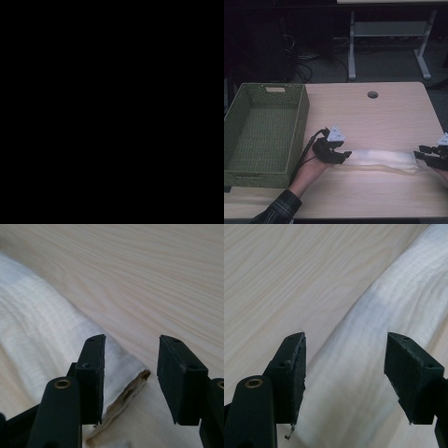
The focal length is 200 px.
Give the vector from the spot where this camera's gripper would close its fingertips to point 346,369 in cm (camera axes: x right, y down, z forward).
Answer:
(0.3, 2.1, 5.4)

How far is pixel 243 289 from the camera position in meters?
0.21

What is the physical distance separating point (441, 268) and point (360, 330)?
0.11 m

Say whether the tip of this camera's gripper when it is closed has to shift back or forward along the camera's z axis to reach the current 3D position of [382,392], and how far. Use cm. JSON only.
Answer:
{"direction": "forward", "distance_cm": 4.6}

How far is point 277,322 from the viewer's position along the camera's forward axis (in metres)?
0.19

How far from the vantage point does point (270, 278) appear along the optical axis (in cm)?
21.6

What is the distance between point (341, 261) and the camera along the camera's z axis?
228 millimetres

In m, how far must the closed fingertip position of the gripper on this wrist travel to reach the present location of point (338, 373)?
0.06

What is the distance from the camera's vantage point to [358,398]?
0.16m

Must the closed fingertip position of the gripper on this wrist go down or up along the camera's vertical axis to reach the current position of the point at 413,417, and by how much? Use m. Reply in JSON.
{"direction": "down", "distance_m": 0.025}

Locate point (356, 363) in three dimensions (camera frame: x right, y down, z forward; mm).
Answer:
(17, 23, 170)

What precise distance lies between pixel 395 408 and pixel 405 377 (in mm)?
79

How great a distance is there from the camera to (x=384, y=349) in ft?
0.58

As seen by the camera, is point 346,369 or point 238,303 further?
point 238,303

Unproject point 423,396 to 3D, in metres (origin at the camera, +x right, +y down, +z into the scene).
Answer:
(0.032, 0.022, 0.075)

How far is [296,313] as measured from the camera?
0.19 metres

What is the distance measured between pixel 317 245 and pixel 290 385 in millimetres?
212

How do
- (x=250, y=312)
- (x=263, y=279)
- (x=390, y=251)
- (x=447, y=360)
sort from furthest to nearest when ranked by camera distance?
(x=390, y=251) > (x=263, y=279) > (x=250, y=312) > (x=447, y=360)

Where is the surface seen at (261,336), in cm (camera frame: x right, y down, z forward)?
(-6.8, 0.0, 18.1)

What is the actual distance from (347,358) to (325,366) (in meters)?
0.02

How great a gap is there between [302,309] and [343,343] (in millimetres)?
54

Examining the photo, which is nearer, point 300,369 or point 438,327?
point 300,369

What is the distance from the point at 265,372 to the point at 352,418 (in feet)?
0.32

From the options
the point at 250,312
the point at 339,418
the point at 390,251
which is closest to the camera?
the point at 339,418

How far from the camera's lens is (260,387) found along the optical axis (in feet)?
0.21

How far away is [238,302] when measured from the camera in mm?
200

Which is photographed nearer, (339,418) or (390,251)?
(339,418)
